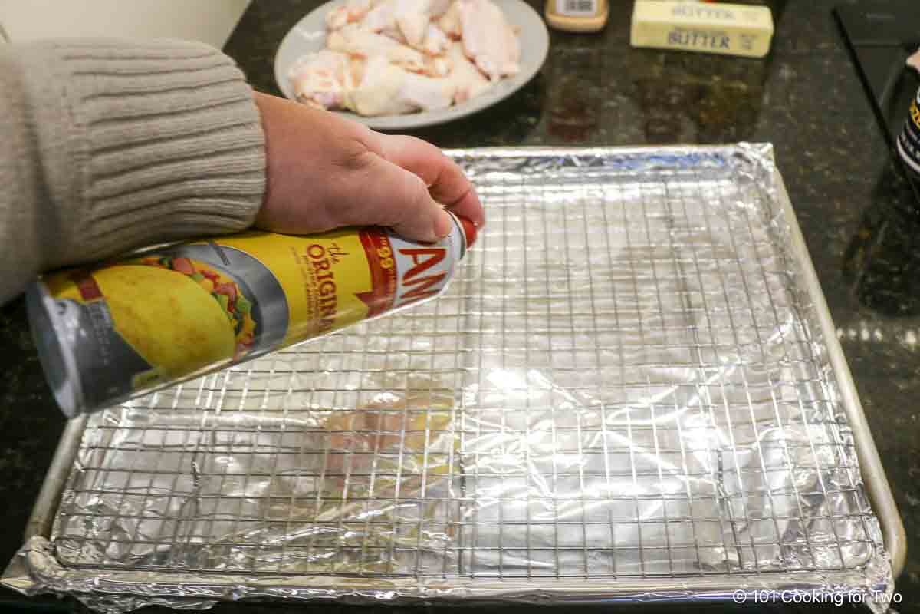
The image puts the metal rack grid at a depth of 60.6 cm.
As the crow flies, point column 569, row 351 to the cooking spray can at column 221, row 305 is 23.9 cm.
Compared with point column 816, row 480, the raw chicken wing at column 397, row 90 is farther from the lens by 22.0 cm.
